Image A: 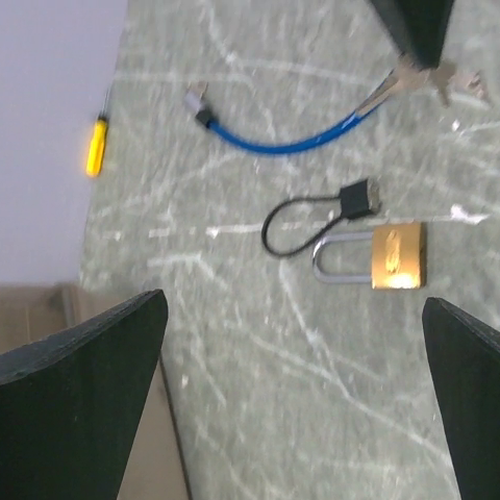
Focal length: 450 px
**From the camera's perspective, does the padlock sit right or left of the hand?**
right

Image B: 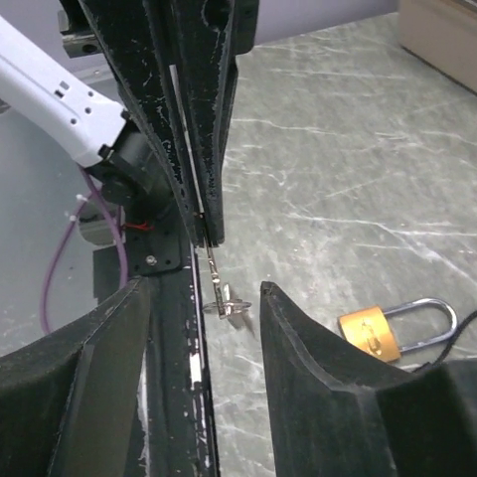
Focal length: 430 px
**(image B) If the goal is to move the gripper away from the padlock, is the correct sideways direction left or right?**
left

